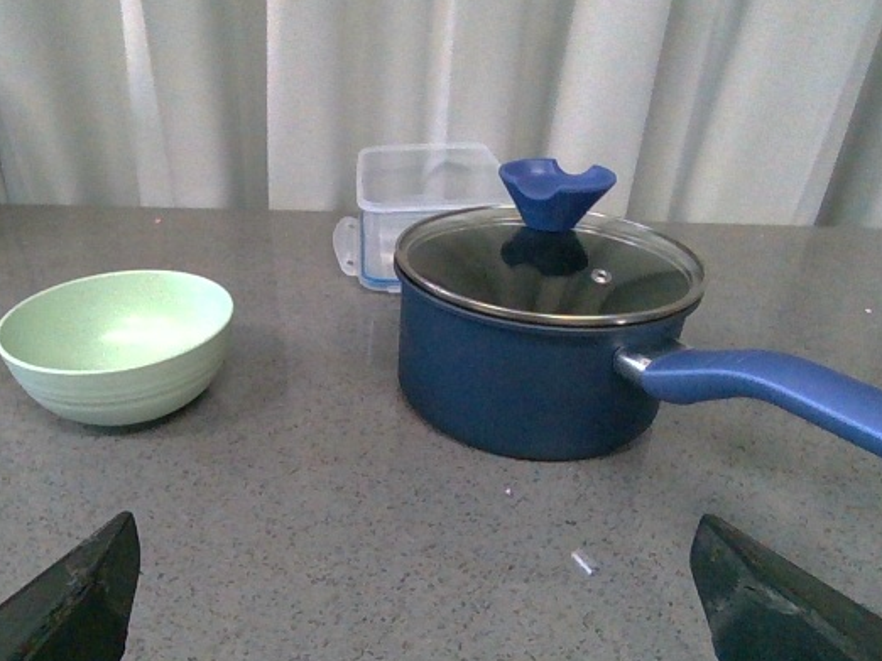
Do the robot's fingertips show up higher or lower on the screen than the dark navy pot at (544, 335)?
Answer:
In the photo, the robot's fingertips appear lower than the dark navy pot at (544, 335).
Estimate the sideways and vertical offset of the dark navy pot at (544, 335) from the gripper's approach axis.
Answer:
It's 86mm to the right and 73mm down in the gripper's frame.
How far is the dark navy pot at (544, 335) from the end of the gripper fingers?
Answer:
I estimate 241mm.
